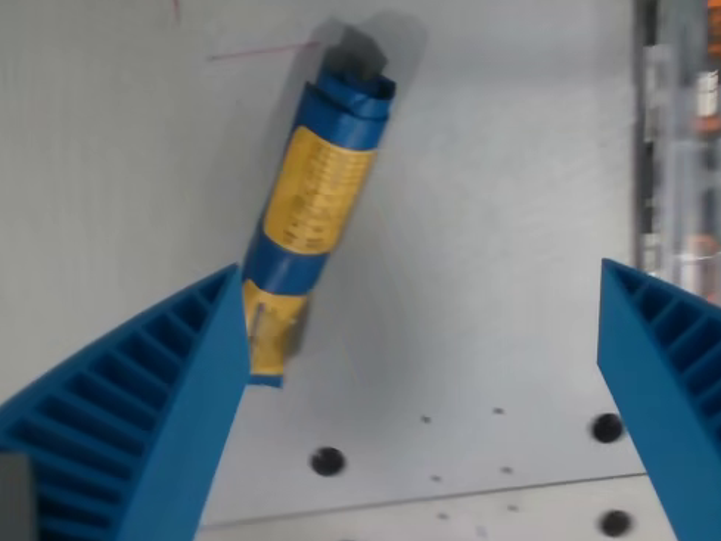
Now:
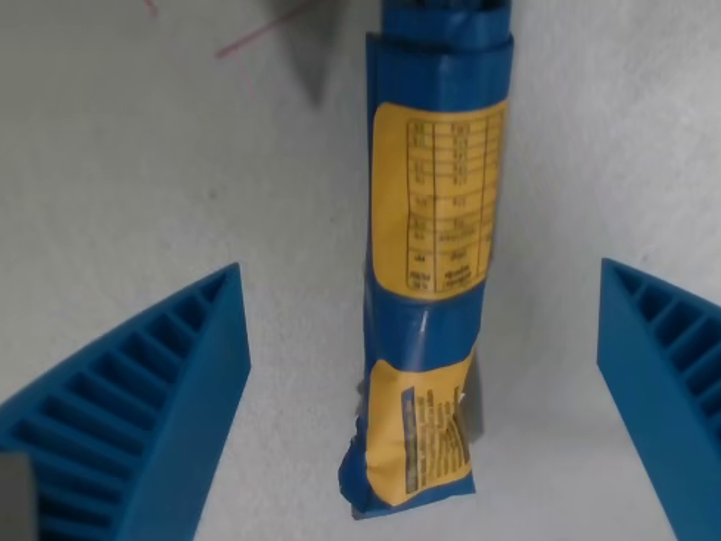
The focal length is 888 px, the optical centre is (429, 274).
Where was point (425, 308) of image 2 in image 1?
[287, 255]
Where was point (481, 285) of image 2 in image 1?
[327, 254]
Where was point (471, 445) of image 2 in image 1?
[290, 357]
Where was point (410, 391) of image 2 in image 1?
[263, 304]
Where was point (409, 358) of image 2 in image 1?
[268, 283]
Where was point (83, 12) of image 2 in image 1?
[134, 6]
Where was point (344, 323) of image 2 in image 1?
[231, 252]
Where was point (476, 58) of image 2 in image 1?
[363, 121]
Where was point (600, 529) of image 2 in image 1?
[355, 443]
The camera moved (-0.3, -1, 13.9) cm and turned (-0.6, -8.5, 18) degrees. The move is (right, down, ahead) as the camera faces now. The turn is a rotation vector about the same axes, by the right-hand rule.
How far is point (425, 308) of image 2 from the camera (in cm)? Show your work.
Same point in image 1: (287, 255)
Lens distortion: small
Without the rotation = (287, 255) rotated by (0.6, 8.5, -18) degrees = (417, 270)
Parallax in y = 270 - 308 = -38 px
Pixels from centre = 270 - 274 = -4 px
Depth = (focal length * move down - pixels from centre * move ahead) / parallax = (888 * (-1) - (-4) * 13.9) / (-38) = (-888 - (-55.6)) / (-38) = -832.4 / (-38) = 21.9 cm
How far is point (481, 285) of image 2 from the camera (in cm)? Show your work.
Same point in image 1: (327, 254)
Lens distortion: small
Without the rotation = (327, 254) rotated by (0.6, 8.5, -18) degrees = (454, 257)
Parallax in y = 257 - 285 = -28 px
Pixels from centre = 257 - 274 = -17 px
Depth = (focal length * move down - pixels from centre * move ahead) / parallax = (888 * (-1) - (-17) * 13.9) / (-28) = (-888 - (-236.3)) / (-28) = -651.7 / (-28) = 23.3 cm
